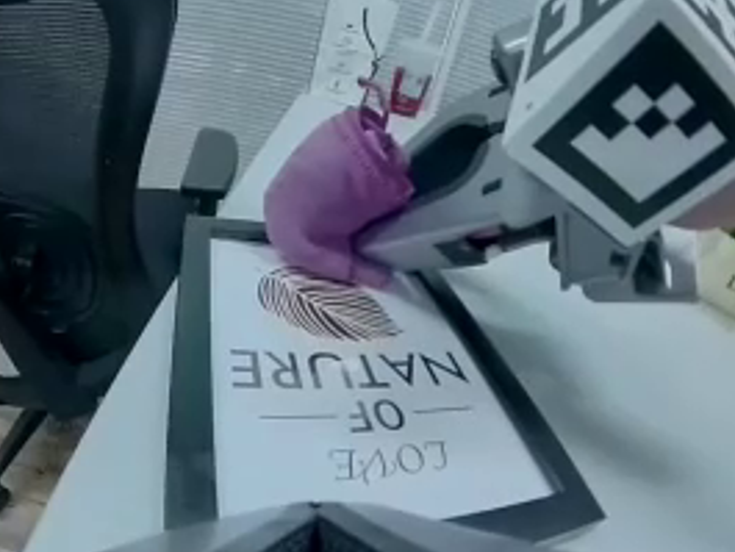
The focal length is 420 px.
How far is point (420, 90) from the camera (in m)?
0.73
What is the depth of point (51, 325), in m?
0.51
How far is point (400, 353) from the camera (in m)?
0.19
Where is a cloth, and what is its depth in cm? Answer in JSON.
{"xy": [331, 192], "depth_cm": 20.7}
